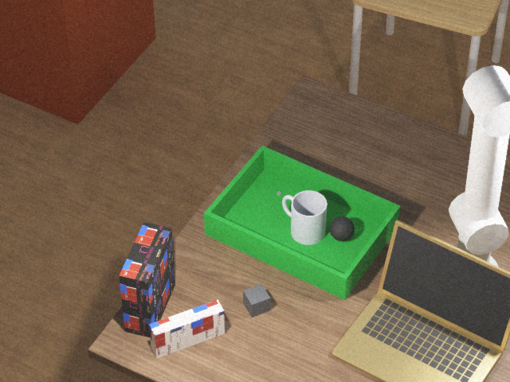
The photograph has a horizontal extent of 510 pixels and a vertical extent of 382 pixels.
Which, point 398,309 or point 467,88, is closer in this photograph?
point 467,88

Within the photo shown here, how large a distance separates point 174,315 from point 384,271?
1.610 ft

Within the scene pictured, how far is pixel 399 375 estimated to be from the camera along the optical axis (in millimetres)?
3328

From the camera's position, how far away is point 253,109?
16.534 feet

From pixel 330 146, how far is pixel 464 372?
749 millimetres

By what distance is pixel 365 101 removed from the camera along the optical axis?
12.881 feet

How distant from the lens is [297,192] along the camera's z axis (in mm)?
3708

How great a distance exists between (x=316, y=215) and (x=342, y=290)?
188mm

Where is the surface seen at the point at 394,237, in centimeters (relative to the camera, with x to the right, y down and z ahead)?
(31.0, 10.4, 340.4)

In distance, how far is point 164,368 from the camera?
11.007 feet

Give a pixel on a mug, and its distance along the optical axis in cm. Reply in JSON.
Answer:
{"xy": [307, 216], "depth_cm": 352.1}

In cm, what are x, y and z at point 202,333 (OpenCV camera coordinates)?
(-11.5, 31.5, 338.1)

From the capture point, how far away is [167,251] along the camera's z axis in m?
3.38

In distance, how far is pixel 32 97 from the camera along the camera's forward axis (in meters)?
5.01

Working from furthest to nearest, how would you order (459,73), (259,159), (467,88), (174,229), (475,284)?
(459,73) → (174,229) → (259,159) → (475,284) → (467,88)

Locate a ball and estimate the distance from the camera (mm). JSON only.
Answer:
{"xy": [342, 228], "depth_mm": 3559}

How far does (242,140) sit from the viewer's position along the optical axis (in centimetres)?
494.2

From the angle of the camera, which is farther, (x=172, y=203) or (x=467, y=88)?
(x=172, y=203)

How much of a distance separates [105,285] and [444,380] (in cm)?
149.3
